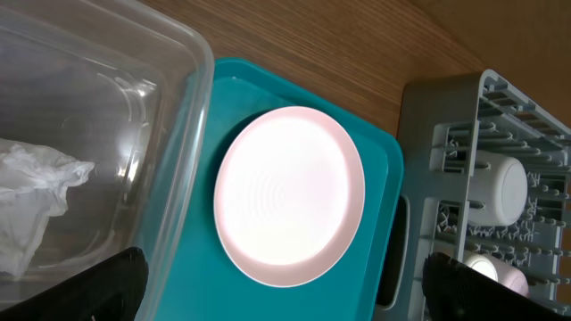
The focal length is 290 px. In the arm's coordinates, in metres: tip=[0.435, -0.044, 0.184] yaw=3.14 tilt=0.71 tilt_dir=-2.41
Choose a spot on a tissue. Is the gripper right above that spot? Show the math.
Tissue: at (40, 170)
Going straight down, the gripper lands at: (170, 197)
Gap right in the image ≈ -0.082 m
Gap up in the image ≈ 0.026 m
Image right, in the arm's axes = (cos(yaw), sin(yaw)) = (cos(3.14), sin(3.14)) = (-1.000, 0.002)
Image up, in the arm's axes = (-sin(yaw), cos(yaw)) = (-0.002, -1.000)
Move = gap right × image right + gap up × image up = -0.082 × (-1.000, 0.002) + 0.026 × (-0.002, -1.000) = (0.082, -0.026) m
New position = tip + move = (0.435, -0.044) + (0.082, -0.026) = (0.517, -0.070) m
Distance to move = √(0.082² + (-0.026)²) = 0.086 m
Lined up (within 0.02 m)? 0.086 ≥ 0.02, so no
